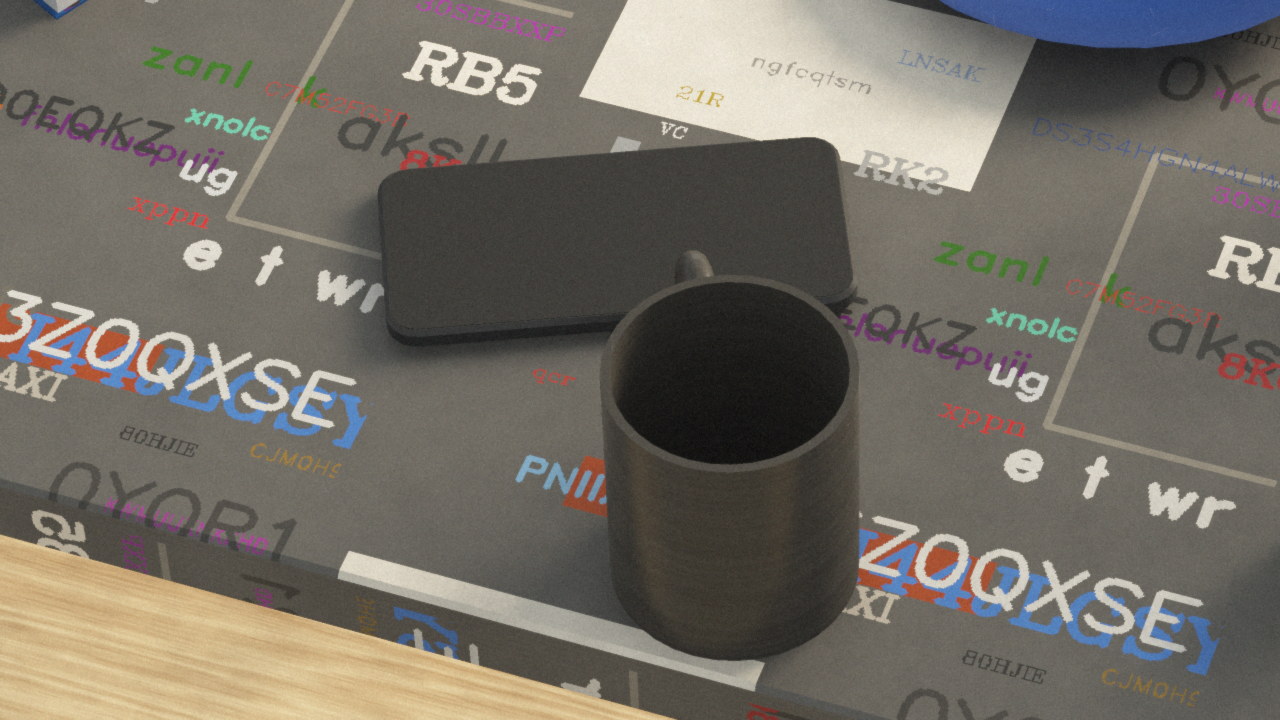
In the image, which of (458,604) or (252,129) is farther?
(252,129)

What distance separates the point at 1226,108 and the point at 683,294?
261 mm

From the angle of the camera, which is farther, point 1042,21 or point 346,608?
point 1042,21

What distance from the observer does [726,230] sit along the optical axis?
5.827ft

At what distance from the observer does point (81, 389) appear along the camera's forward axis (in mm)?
1750

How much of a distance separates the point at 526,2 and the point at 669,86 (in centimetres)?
6.5

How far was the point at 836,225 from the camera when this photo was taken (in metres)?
1.776

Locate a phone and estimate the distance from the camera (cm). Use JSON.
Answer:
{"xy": [604, 235], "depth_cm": 177.6}

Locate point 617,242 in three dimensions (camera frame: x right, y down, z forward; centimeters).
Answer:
(-0.8, -3.9, 177.4)

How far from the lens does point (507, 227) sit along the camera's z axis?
1.780 metres

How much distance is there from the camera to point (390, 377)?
1.749 m

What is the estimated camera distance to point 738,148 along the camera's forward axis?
5.906 ft

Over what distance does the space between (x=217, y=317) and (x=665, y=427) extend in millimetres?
172

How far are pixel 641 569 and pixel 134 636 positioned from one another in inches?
44.47

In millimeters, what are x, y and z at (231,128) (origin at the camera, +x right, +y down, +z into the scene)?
(-140, -80, 1825)

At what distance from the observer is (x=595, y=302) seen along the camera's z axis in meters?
1.757

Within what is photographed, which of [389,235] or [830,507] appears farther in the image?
[389,235]

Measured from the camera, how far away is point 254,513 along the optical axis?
67.44 inches
